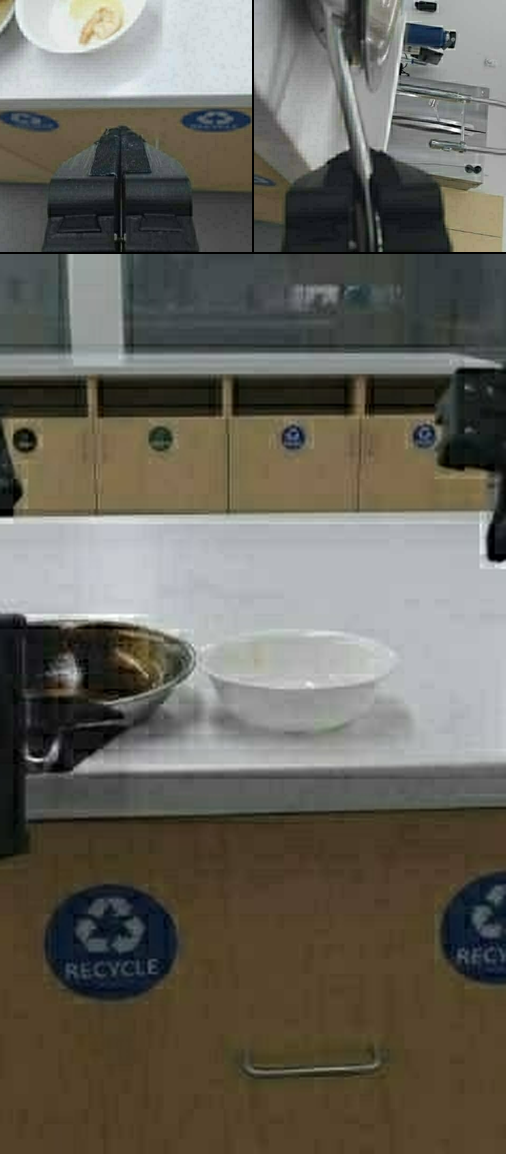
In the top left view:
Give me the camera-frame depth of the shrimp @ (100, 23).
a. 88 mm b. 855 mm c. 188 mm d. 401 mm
d.

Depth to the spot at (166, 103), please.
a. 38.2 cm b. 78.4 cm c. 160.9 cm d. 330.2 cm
a.

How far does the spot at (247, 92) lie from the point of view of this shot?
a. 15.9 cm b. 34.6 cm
b.

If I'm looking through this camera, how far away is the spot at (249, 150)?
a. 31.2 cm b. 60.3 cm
b.

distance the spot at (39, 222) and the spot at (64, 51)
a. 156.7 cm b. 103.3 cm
b.

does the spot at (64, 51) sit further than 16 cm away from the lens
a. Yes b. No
a.

